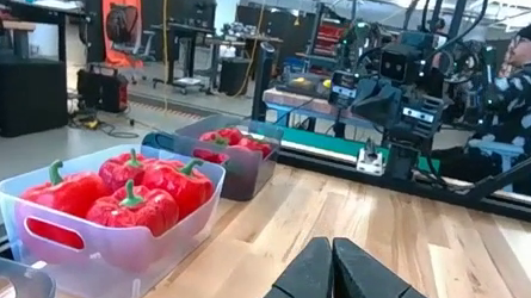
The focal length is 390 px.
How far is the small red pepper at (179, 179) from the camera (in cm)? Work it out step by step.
Real size ≈ 6.7 cm
Endpoints: (160, 161), (204, 203)
Size in pixels = √((204 - 160)² + (203 - 161)²) = 61 px
Distance from the camera = focal length × real size / size in pixels = 390 × 6.7 / 61 = 42.8 cm
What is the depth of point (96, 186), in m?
0.351
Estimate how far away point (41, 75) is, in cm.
319.4
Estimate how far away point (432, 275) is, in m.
0.471
